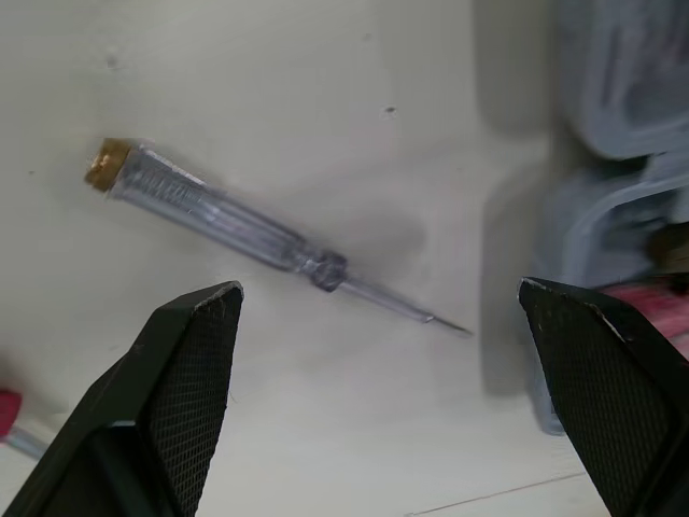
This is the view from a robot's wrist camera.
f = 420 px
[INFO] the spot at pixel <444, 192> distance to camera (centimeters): 11.0
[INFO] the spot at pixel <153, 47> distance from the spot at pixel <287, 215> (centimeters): 4.6
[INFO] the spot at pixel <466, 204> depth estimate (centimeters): 11.2
